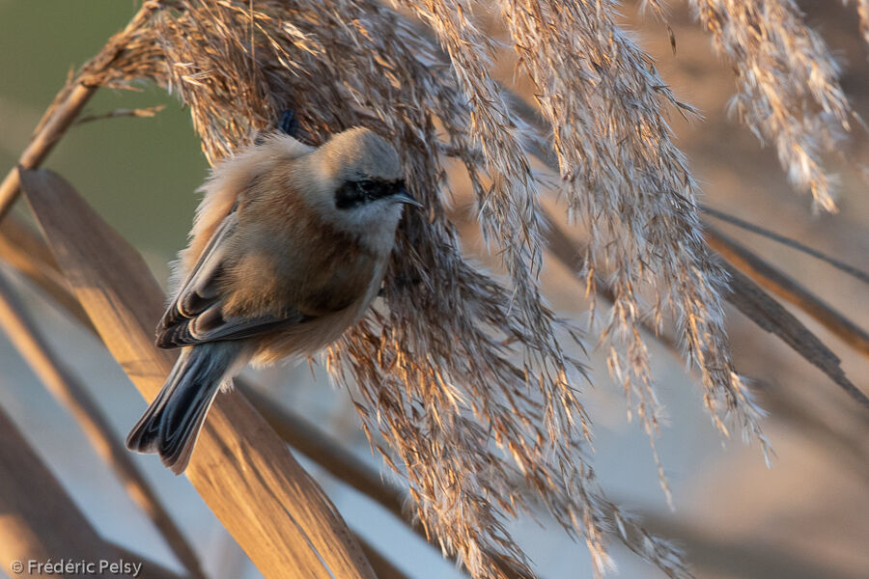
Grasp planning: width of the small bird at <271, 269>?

4.9 cm.

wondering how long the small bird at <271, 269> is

10.3 cm.

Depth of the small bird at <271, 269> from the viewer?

21.7 cm.

